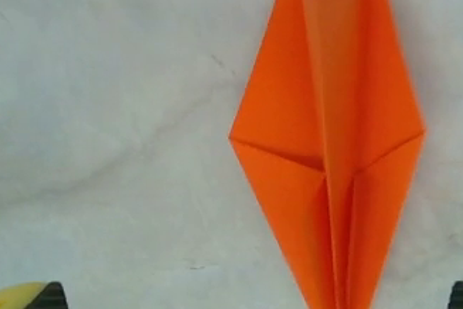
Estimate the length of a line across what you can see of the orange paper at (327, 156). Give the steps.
Physical size ~ 9.7 cm
Opposite edges: (232, 126), (409, 183)
Size in the image = sqrt((409 - 232)**2 + (183 - 126)**2) = 186 px
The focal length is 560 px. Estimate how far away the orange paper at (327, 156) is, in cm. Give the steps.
Distance = focal length * physical size / size in the image = 560 * 9.7 / 186 = 29.2 cm
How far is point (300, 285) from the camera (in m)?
0.278
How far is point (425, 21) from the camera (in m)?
0.286
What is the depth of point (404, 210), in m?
0.280
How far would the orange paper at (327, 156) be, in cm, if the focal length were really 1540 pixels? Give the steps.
Distance = focal length * physical size / size in the image = 1540 * 9.7 / 186 = 80.3 cm
